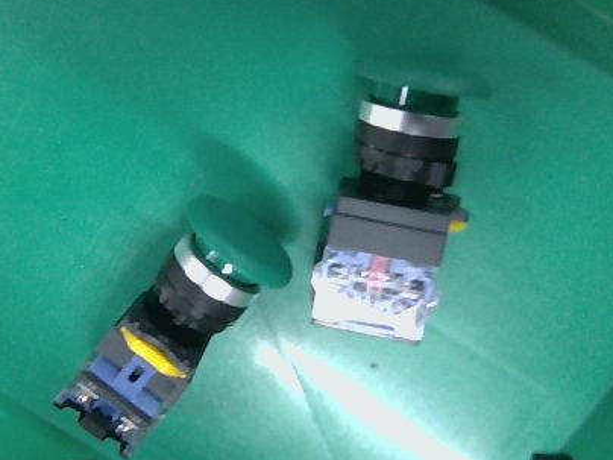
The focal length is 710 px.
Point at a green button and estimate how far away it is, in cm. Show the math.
Pixel: (235, 242)
Opposite edges: (188, 207), (287, 281)
Size in the image = √((287 − 188)² + (281 − 207)²) = 124 px
Real size ≈ 3.6 cm
Distance from the camera = focal length × real size / size in the image = 710 × 3.6 / 124 = 20.6 cm
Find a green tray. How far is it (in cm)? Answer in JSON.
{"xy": [70, 46], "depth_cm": 22.4}
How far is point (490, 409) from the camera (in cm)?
23.7
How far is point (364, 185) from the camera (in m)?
0.20
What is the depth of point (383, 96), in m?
0.19
